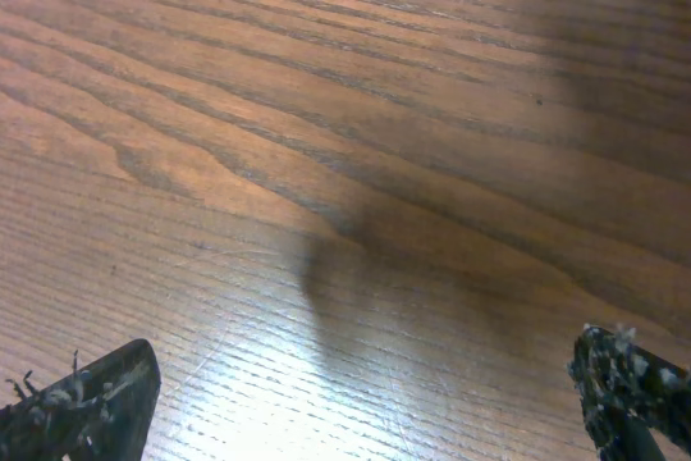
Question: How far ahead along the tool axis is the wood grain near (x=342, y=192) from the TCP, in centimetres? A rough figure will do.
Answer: 7

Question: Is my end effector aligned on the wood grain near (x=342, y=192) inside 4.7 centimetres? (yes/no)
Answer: yes

